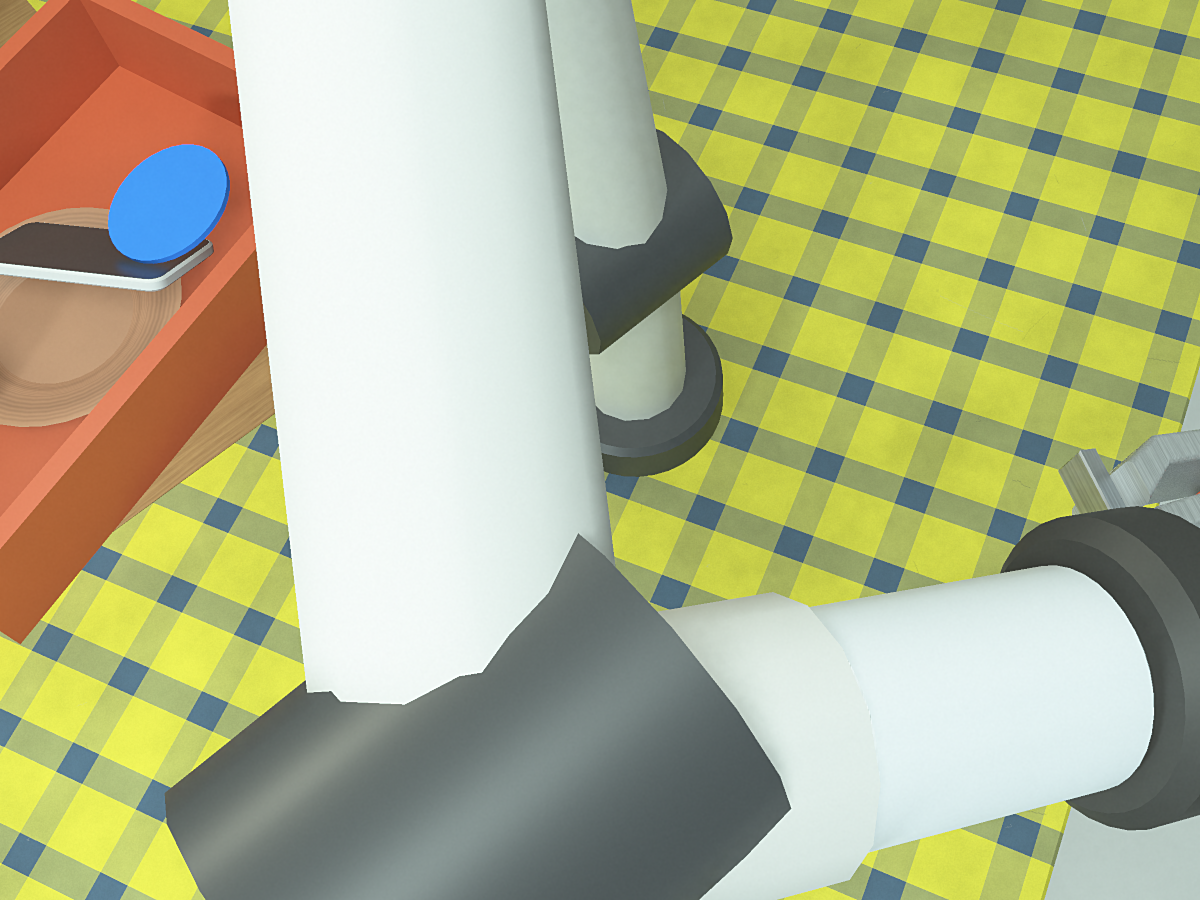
the phone @ (x=87, y=258) distance from lens: 86cm
the spot at (x=310, y=84) ↔ the coaster @ (x=169, y=204) distance: 66cm
estimated depth of the spot at (x=310, y=84): 24cm
estimated depth of the coaster @ (x=169, y=204): 86cm
